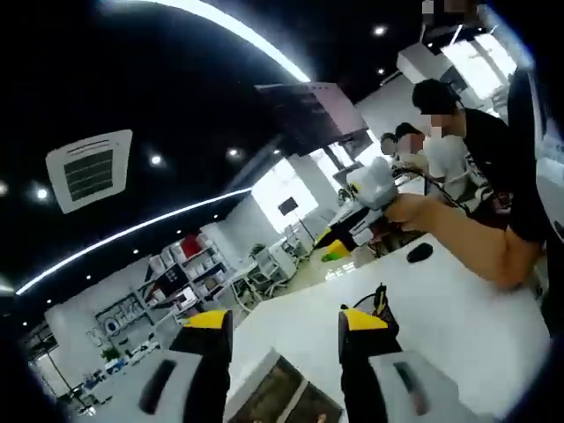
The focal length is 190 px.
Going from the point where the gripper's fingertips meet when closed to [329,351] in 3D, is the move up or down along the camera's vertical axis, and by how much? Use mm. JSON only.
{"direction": "down", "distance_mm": 284}

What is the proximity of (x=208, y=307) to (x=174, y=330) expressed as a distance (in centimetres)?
346.3

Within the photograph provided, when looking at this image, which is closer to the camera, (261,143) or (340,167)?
(340,167)

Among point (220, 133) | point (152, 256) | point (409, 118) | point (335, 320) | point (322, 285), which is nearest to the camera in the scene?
point (335, 320)

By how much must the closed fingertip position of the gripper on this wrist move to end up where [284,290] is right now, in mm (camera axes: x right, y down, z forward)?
(-33, 1259, 3403)

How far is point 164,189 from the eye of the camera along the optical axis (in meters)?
2.789

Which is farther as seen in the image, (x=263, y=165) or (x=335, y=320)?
(x=263, y=165)

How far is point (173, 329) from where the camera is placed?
123.1 cm

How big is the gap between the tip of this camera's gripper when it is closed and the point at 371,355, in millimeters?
77

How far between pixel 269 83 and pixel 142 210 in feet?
10.144

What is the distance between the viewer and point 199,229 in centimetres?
553.8

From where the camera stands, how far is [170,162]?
2.392 m

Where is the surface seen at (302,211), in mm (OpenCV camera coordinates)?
(454, -357, 5035)

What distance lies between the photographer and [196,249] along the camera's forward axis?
5005 millimetres

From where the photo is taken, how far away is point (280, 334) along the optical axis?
0.627m

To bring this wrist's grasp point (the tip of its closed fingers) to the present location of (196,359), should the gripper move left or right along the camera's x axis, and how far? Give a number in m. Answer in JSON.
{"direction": "left", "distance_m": 0.033}

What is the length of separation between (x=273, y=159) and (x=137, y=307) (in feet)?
17.199

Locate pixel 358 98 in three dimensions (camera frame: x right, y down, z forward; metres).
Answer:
(1.739, -3.031, 3.477)

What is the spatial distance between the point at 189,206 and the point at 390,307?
4.153m

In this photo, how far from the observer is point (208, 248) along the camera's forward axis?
5.294m

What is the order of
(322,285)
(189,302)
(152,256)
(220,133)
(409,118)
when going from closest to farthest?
(322,285)
(189,302)
(220,133)
(409,118)
(152,256)

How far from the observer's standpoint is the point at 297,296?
2.913 ft

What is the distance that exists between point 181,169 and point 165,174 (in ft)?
1.083

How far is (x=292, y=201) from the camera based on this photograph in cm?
498.7

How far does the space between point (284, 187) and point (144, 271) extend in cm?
455.2

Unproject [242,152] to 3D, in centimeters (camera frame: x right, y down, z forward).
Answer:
(-91.2, -150.6, 365.6)

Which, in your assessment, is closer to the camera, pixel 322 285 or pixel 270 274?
pixel 322 285
